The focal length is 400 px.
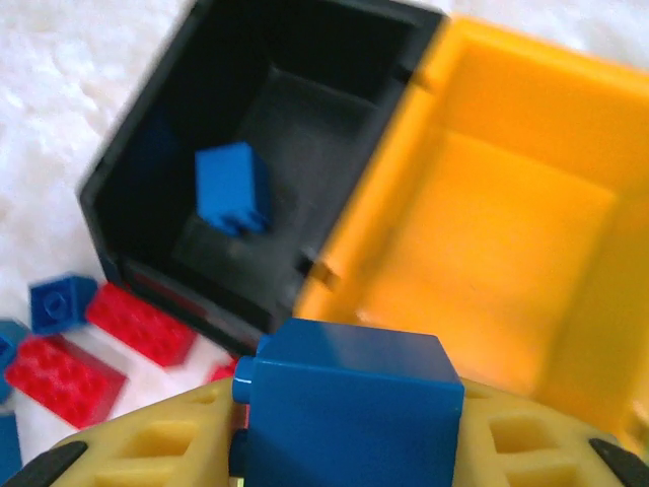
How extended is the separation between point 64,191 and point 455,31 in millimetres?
272

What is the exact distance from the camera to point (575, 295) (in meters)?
0.20

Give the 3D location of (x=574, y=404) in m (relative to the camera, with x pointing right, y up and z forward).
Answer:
(0.101, -0.063, 0.160)

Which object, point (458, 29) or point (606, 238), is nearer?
point (458, 29)

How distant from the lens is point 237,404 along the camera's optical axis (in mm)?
79

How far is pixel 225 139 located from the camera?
0.25 metres

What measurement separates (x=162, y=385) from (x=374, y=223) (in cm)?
17.0

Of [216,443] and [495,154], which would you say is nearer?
[216,443]

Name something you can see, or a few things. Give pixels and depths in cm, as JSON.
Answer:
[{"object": "orange bin", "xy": [526, 203], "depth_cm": 21.8}, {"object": "blue brick", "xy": [346, 390], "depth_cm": 7.1}]

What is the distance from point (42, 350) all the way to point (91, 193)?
0.392 feet

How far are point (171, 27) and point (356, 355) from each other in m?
0.31

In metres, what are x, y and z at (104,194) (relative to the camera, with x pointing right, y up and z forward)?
(-0.104, 0.025, 0.187)

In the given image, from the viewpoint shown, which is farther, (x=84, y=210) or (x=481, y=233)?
(x=481, y=233)

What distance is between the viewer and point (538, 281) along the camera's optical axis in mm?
209

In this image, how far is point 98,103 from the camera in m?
0.29

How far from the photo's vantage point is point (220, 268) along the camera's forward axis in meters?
0.24

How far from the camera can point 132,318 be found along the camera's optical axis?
0.23 m

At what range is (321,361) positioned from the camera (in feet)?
0.24
